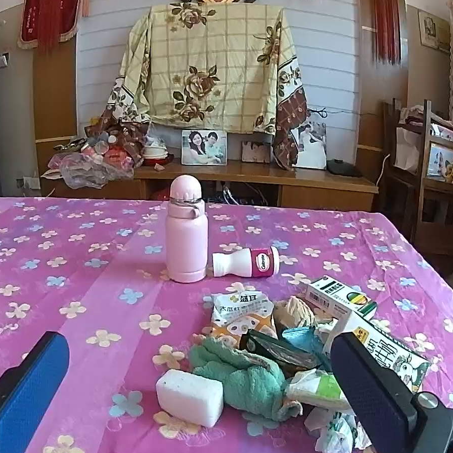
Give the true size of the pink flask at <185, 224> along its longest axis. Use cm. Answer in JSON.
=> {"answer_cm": 17.0}
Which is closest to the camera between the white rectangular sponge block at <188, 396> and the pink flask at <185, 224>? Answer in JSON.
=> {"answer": "white rectangular sponge block"}
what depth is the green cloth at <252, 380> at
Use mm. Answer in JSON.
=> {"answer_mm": 261}
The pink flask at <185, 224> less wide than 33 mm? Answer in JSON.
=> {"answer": false}
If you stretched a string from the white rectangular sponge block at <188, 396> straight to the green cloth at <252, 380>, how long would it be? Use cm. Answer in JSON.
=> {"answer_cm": 6.0}
